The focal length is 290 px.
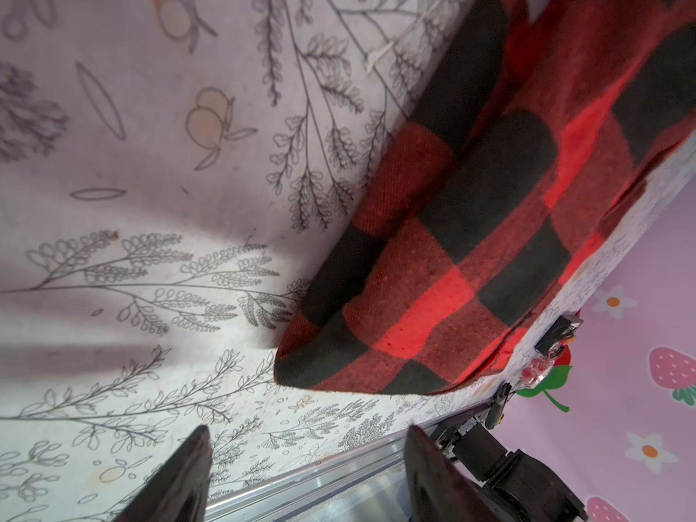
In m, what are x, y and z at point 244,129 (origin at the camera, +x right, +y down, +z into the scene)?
(-0.029, -0.034, 0.078)

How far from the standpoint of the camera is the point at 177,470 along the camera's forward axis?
6.6cm

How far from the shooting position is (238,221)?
89 millimetres

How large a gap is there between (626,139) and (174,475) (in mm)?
185

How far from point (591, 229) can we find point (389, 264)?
102mm

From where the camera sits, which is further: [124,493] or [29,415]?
[124,493]

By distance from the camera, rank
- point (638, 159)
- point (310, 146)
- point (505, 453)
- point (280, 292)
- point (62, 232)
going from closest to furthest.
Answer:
point (62, 232)
point (310, 146)
point (280, 292)
point (638, 159)
point (505, 453)

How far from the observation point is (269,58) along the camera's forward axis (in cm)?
7.4

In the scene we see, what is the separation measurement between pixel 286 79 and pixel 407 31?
0.143 ft

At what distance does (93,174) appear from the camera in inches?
2.40

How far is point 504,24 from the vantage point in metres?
0.102

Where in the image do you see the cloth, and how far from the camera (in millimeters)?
(468,252), 101 millimeters

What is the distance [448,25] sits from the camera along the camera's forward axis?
0.103 meters

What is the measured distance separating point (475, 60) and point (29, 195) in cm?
12.9

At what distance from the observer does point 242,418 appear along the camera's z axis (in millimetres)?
141

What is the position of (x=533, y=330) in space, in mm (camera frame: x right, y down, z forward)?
(264, 95, 456)

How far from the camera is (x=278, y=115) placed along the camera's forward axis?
82 millimetres

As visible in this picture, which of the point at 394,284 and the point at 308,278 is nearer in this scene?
the point at 394,284
